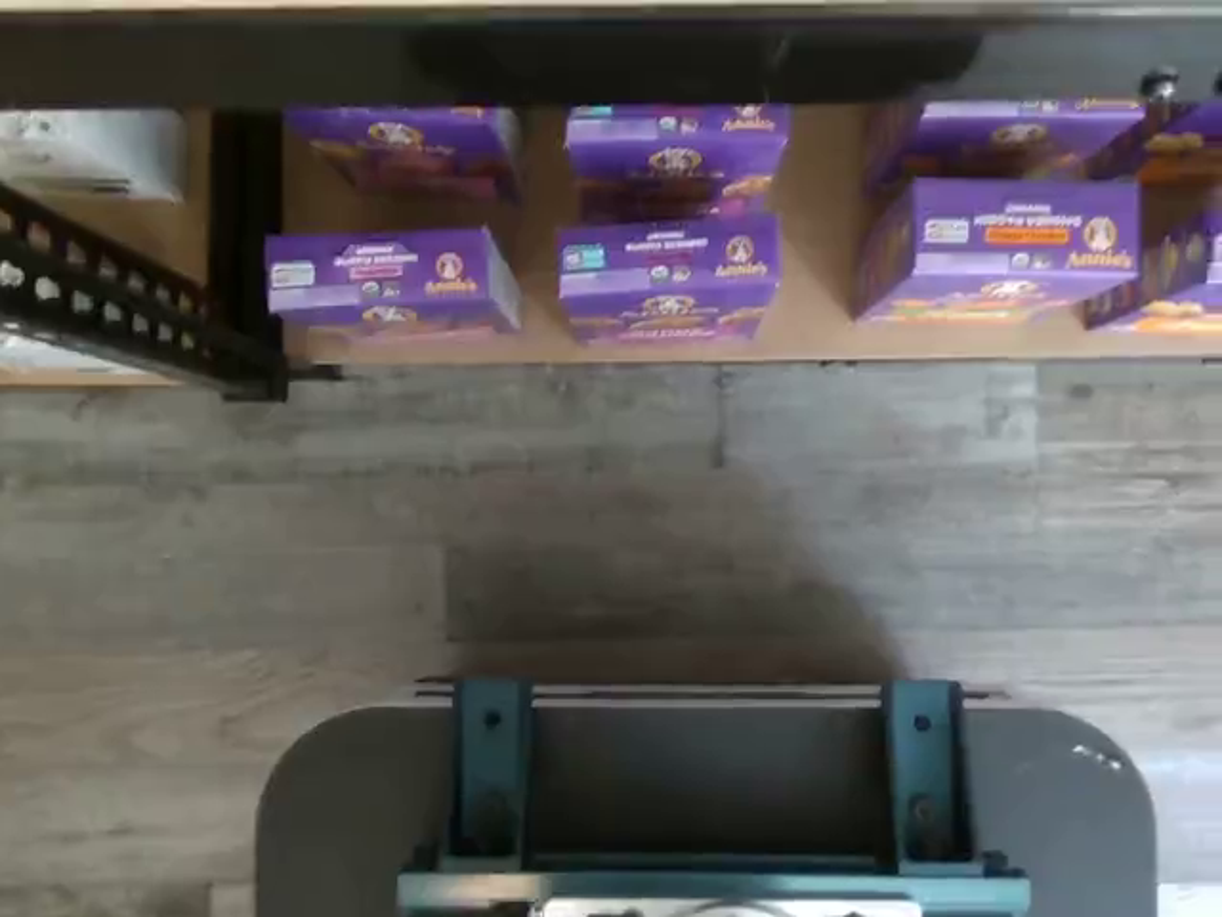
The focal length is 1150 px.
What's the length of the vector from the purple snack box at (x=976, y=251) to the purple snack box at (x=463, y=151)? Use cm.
35.2 centimeters
